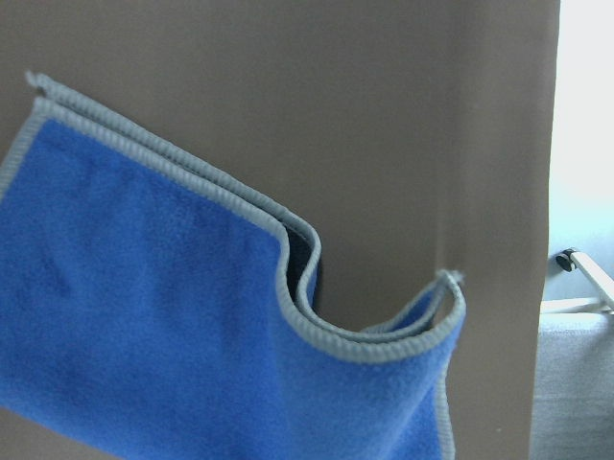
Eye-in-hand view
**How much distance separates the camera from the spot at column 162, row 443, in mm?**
181

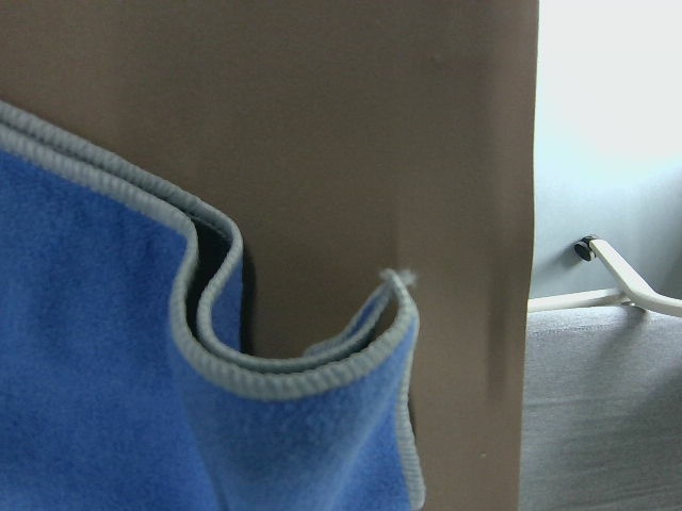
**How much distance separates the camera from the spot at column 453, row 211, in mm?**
174

